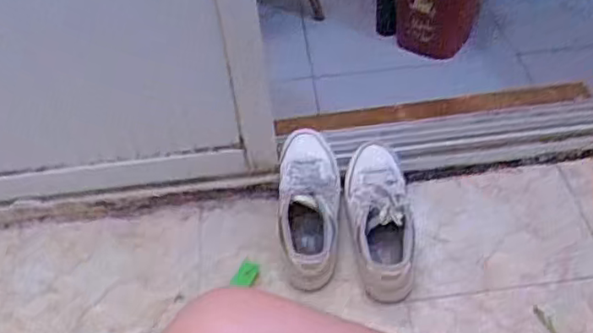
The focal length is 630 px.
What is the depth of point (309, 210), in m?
0.92
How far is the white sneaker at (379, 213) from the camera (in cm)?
94.0
